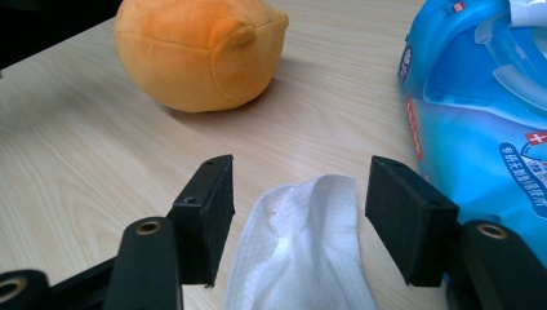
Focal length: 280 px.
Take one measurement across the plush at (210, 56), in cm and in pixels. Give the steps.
True span ≈ 12.9 cm
Edge pixels: (119, 56), (279, 56)
Span in pixels = 279 − 119 = 160 px
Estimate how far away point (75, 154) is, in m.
0.264
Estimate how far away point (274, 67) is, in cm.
24.9
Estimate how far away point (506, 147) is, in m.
0.116
